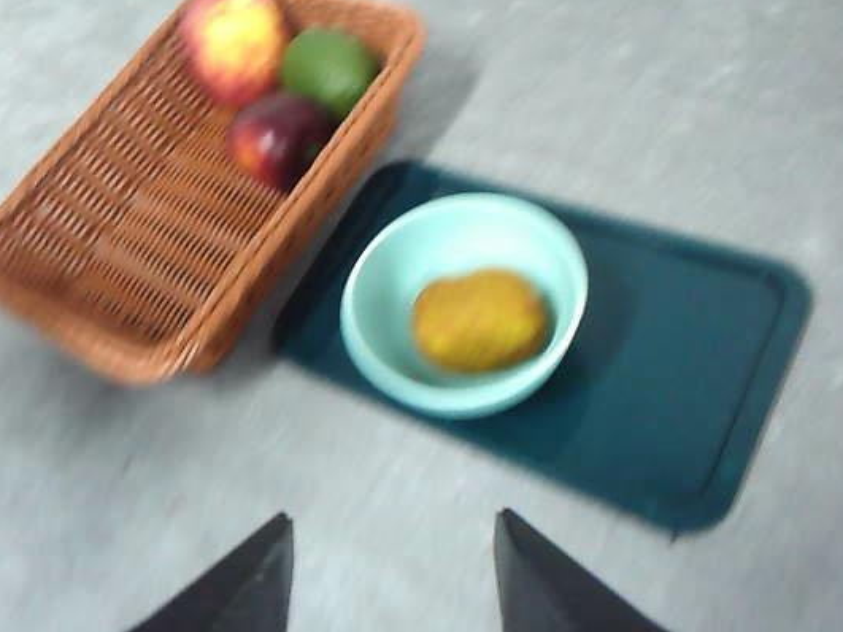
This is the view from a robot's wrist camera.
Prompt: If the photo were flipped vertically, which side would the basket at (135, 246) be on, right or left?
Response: left

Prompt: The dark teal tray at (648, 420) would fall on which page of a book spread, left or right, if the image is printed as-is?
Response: right

